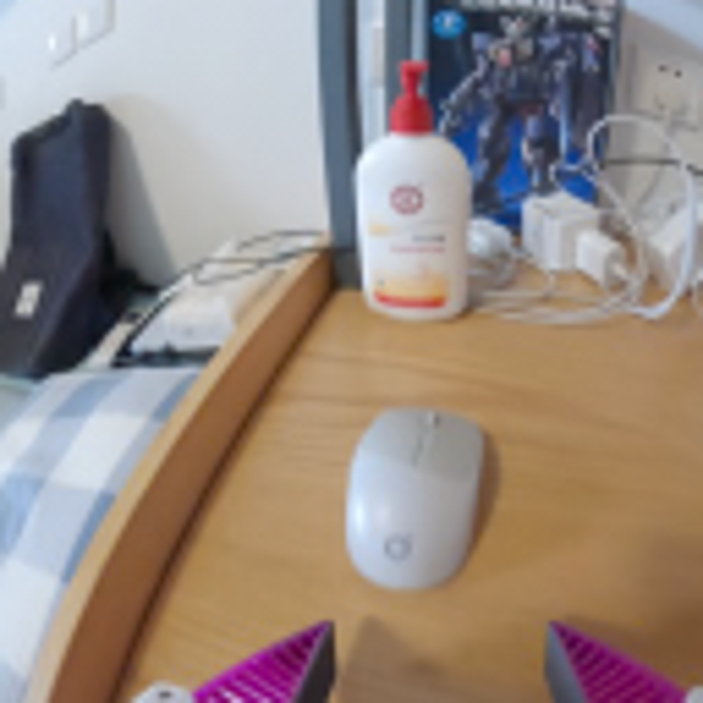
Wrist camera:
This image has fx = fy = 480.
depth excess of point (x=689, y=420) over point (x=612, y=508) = 4.3 cm
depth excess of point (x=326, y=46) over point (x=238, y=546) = 6.7 cm
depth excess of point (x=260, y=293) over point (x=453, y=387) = 23.5 cm
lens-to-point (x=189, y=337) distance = 56.5 cm
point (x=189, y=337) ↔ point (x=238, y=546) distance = 37.2 cm
